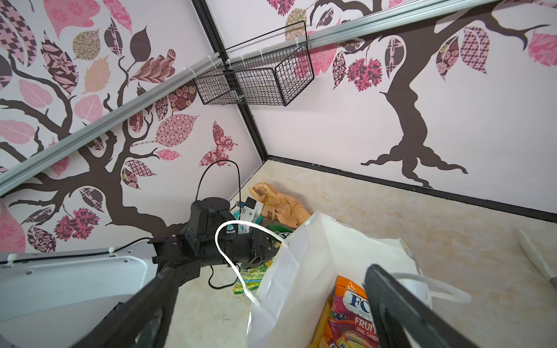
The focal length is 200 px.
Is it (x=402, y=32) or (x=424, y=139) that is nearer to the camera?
(x=402, y=32)

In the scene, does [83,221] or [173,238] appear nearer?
[173,238]

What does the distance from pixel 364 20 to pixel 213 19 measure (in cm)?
50.7

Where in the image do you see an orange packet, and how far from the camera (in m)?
(350, 313), 0.363 m

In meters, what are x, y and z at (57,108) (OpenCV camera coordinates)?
(-0.509, -0.126, 0.465)

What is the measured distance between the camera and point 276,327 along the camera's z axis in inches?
9.93

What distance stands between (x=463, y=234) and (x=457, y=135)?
0.696 ft

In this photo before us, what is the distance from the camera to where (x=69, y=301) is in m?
0.249

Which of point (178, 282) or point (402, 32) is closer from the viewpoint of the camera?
point (178, 282)

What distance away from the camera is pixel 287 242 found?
28.4 cm

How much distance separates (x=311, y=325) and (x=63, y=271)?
1.253ft

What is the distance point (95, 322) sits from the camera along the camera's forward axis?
591mm

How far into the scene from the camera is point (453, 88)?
415mm

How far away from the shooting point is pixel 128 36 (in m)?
0.540

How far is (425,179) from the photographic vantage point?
0.559 meters

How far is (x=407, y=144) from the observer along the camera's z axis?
54.4 centimetres

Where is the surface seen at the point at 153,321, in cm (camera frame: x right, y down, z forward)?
(-4.8, 6.0, 7.9)

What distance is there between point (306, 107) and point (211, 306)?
0.623 meters
